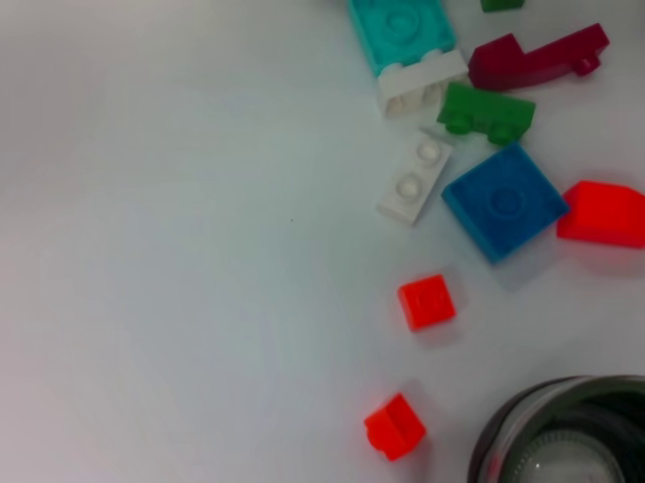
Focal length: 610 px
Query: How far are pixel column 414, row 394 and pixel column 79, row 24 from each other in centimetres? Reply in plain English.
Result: In the real scene, pixel column 414, row 394 and pixel column 79, row 24 are separated by 19.2 centimetres, point to point.
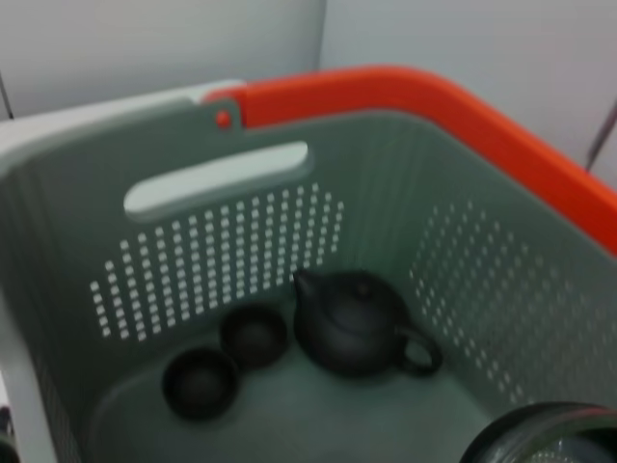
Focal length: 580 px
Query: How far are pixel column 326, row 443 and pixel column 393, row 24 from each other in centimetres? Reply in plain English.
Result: In the real scene, pixel column 326, row 443 and pixel column 393, row 24 are separated by 40.4 centimetres, point to point.
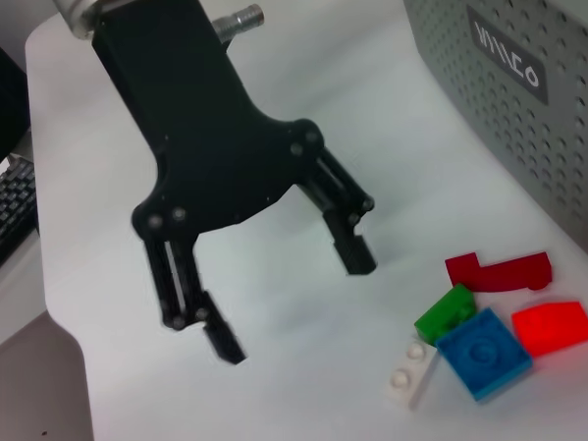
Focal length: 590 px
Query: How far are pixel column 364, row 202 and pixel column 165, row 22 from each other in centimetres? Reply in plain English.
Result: In the real scene, pixel column 364, row 202 and pixel column 165, row 22 are separated by 10.9 centimetres, point to point.
